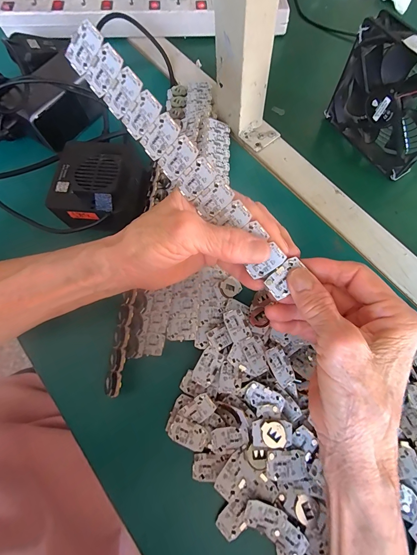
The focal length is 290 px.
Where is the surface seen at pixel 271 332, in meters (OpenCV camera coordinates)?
(0.054, 0.044, 0.248)

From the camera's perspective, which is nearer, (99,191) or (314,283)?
(314,283)

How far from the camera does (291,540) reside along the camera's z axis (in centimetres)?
22.4

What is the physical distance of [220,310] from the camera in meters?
0.267

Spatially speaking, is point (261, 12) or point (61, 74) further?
point (61, 74)

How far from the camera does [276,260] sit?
194mm

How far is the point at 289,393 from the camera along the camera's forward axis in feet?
0.780

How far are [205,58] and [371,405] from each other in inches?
18.18

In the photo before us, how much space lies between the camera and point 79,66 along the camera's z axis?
0.185 metres

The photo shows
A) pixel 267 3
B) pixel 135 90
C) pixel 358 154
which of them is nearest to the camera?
pixel 135 90

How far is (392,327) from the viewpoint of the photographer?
0.161m

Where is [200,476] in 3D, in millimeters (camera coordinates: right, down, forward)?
(-4, 150, 244)

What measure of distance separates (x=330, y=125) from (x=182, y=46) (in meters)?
0.250

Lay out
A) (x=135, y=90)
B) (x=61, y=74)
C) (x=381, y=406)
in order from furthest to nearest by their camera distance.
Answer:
1. (x=61, y=74)
2. (x=135, y=90)
3. (x=381, y=406)

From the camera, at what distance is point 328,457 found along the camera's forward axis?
0.567 feet

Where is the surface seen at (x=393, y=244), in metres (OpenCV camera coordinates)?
(0.192, -0.035, 0.285)

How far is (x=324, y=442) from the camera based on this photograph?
0.177m

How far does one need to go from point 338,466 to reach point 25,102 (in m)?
0.403

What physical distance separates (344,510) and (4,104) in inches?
17.47

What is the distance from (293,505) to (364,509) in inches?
3.40

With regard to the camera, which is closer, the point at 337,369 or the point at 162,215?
the point at 337,369

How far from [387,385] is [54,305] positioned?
232 mm

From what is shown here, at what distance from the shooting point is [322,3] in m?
0.426
